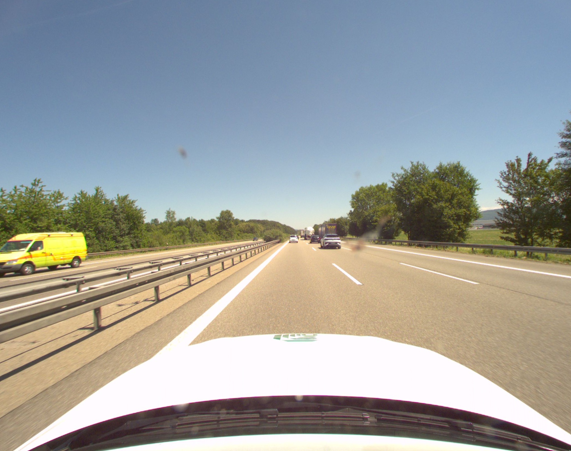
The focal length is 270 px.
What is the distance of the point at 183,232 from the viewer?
61494mm

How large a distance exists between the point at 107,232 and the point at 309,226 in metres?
51.6

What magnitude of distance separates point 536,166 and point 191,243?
6260cm

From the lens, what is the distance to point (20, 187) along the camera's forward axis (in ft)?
88.6

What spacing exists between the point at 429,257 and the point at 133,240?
135ft

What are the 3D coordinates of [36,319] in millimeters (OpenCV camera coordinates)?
(-2981, 1115, 3283)

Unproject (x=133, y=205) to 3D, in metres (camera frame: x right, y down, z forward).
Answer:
(-23.46, -3.02, 42.38)

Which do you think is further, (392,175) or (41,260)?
(392,175)

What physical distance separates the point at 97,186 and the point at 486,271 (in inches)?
1695

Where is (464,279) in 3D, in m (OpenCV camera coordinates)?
(5.81, 1.74, 8.56)

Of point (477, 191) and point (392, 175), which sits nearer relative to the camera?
point (477, 191)

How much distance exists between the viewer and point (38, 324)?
325 cm

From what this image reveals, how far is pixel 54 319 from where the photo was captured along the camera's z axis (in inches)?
138

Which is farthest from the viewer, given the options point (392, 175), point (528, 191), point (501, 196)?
point (392, 175)

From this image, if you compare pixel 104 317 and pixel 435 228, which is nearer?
pixel 104 317

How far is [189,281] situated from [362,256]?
12.5 metres

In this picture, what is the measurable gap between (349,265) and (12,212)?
31.0 metres

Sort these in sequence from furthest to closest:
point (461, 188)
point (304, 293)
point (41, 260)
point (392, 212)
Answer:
point (392, 212) > point (461, 188) > point (41, 260) > point (304, 293)

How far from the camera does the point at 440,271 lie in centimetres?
1039

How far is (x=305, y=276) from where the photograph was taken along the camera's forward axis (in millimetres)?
9573

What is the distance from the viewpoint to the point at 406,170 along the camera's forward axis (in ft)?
127

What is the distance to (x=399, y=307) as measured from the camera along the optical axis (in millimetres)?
5426

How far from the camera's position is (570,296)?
6.08 metres
